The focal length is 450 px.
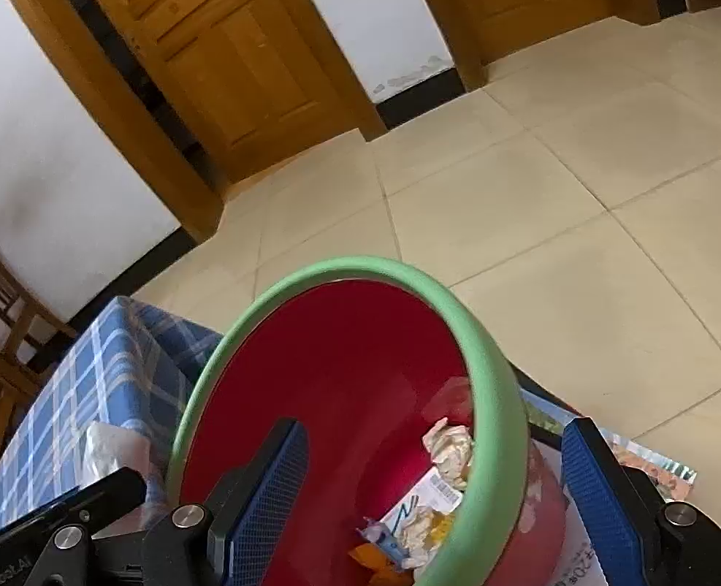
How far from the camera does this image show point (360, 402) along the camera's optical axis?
37.6cm

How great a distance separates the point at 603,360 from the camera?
686 millimetres

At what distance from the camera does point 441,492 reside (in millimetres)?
390

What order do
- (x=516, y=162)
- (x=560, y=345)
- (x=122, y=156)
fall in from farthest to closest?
1. (x=122, y=156)
2. (x=516, y=162)
3. (x=560, y=345)

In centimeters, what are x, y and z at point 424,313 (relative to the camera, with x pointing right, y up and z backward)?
(3.8, -1.2, -26.5)

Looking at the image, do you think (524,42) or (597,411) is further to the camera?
(524,42)

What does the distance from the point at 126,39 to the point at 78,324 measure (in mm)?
1512

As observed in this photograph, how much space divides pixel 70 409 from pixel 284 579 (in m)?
0.26

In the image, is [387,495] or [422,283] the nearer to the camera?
[422,283]

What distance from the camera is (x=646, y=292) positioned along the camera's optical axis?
71.7 centimetres

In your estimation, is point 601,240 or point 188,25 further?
point 188,25

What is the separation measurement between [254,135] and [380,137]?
0.67 m

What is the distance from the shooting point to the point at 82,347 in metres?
0.44

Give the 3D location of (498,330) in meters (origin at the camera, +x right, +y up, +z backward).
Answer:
(0.269, -0.074, -0.853)

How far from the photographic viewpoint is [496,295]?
3.004 ft

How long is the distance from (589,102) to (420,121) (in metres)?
0.67

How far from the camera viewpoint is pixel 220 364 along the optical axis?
0.32 m

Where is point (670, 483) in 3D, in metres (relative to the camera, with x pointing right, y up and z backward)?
(0.260, -0.166, -0.295)

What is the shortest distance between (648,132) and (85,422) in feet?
4.36

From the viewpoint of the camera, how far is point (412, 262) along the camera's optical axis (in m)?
1.13

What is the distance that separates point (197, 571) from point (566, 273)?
0.91m

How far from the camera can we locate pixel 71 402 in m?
0.37

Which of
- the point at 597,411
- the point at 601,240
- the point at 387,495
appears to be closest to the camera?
the point at 387,495
